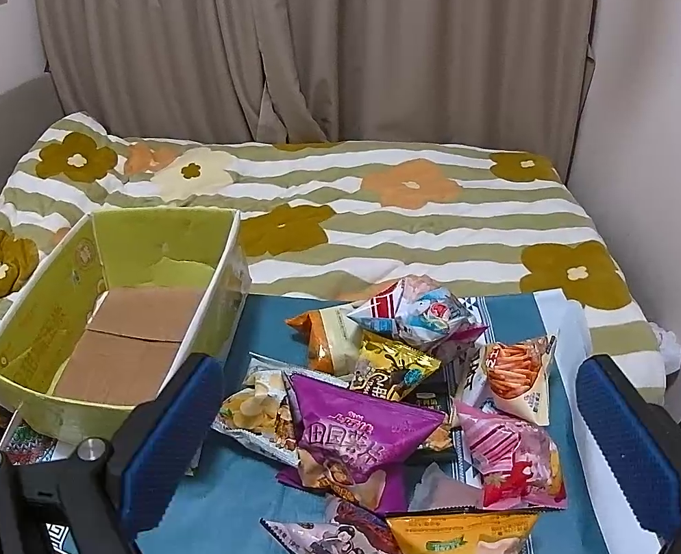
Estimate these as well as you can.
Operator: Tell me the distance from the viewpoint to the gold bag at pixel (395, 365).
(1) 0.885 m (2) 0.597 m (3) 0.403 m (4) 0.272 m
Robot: (3) 0.403 m
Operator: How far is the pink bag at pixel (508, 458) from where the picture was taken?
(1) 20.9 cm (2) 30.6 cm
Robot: (2) 30.6 cm
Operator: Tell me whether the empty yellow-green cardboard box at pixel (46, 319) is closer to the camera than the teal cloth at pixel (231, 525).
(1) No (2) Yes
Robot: (1) No
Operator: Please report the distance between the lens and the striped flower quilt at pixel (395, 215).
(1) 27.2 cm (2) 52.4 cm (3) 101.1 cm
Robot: (3) 101.1 cm
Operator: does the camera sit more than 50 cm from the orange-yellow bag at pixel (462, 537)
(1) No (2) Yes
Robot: (1) No
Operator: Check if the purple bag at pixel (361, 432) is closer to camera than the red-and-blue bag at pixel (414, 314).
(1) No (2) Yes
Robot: (2) Yes
